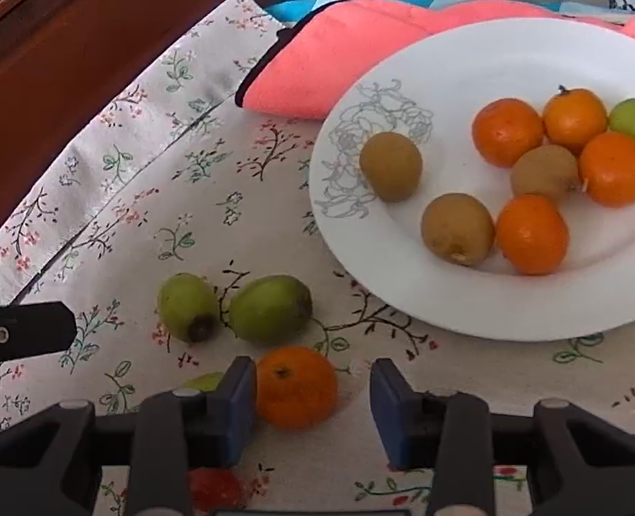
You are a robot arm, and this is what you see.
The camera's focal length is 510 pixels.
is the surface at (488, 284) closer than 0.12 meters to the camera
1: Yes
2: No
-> 2: No
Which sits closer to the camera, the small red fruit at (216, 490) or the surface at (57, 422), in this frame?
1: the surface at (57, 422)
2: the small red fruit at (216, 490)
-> 1: the surface at (57, 422)
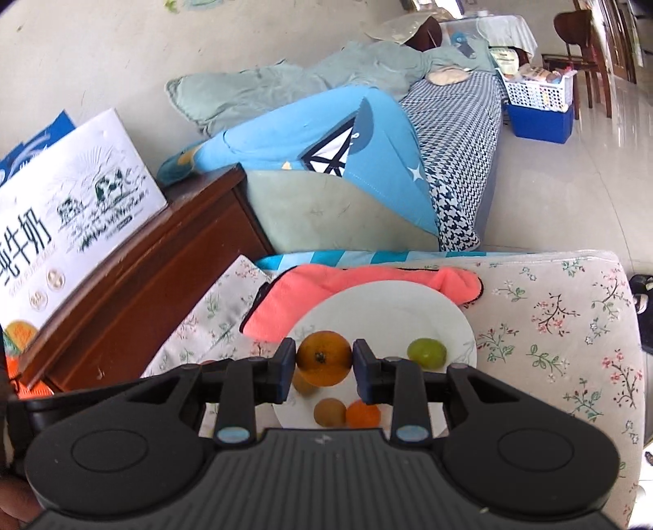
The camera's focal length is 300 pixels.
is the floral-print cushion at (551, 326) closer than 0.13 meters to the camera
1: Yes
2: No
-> 2: No
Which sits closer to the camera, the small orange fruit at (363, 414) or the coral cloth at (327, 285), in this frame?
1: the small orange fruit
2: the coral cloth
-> 1: the small orange fruit
